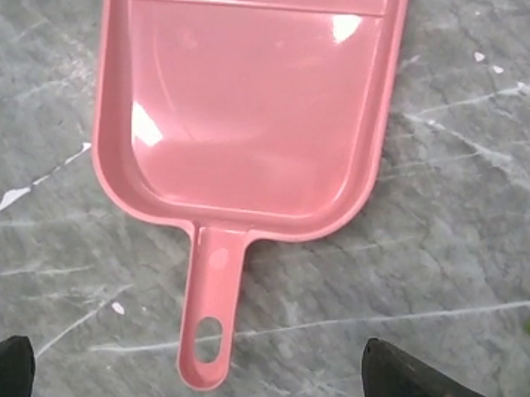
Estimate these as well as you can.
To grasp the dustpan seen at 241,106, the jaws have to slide right.
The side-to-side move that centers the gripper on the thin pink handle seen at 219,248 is 0.007 metres right.
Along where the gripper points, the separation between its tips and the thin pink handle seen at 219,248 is 0.113 metres.
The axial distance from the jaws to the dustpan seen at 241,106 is 0.178 metres.
